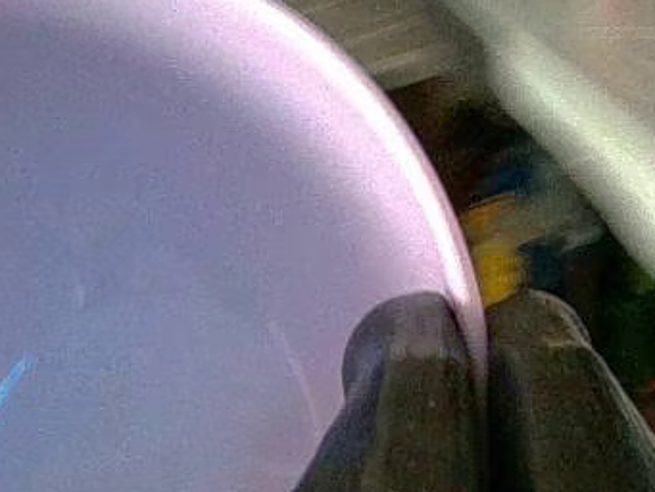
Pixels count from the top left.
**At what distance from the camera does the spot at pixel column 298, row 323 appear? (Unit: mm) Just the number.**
125

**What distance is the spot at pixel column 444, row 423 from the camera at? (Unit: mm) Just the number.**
67

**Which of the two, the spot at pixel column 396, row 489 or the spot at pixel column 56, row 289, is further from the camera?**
spot at pixel column 56, row 289

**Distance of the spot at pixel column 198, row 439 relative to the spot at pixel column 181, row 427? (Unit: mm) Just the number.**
4

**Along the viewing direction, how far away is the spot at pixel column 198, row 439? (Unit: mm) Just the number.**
132

